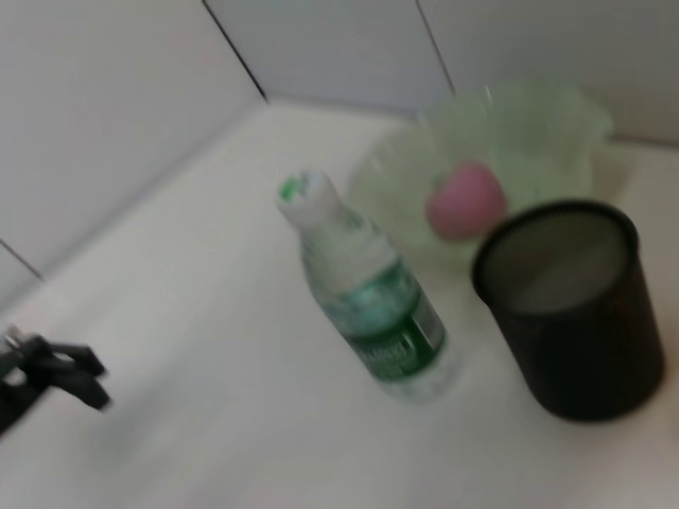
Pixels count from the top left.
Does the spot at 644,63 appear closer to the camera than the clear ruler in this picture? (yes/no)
not in the image
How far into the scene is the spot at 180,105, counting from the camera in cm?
88.8 centimeters
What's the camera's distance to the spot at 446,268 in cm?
52.1 centimeters
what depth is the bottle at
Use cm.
37.4 centimeters
